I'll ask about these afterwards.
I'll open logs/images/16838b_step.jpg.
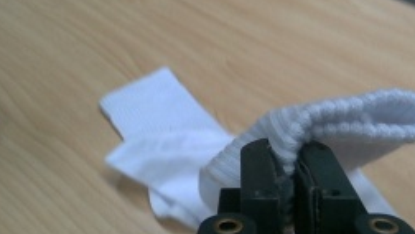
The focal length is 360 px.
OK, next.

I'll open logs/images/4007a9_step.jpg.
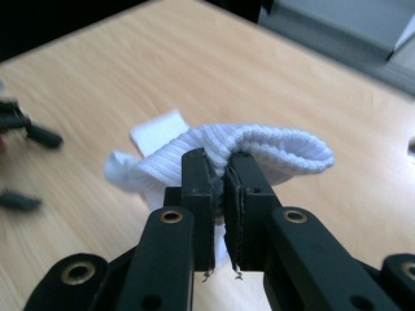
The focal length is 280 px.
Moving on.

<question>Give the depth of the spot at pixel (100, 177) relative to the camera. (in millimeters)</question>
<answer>315 mm</answer>
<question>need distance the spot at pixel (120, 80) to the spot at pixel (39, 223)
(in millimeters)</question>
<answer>234 mm</answer>
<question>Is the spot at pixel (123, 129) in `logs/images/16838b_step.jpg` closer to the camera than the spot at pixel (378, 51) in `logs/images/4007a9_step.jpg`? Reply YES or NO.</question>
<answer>YES</answer>
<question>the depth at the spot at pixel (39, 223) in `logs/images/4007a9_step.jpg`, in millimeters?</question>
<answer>279 mm</answer>
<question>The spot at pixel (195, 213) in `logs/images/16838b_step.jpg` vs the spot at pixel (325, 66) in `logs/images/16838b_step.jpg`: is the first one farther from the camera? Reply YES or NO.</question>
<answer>NO</answer>
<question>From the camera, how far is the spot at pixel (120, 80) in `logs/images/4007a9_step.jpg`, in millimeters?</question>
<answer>419 mm</answer>
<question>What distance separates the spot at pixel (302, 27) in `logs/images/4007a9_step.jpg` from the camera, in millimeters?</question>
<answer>1705 mm</answer>
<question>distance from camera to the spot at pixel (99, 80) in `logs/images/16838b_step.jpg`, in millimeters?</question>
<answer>356 mm</answer>
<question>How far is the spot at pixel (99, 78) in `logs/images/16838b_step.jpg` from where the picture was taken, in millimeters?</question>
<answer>358 mm</answer>
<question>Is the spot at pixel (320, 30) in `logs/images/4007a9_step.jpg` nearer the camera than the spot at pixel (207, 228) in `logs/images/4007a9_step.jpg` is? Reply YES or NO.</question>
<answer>NO</answer>
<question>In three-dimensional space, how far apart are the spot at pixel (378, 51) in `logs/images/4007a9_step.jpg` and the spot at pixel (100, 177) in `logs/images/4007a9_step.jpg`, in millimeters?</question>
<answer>1660 mm</answer>
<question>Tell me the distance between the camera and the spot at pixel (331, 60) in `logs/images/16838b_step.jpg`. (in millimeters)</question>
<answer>350 mm</answer>
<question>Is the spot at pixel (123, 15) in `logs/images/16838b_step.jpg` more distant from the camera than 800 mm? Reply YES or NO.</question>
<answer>NO</answer>
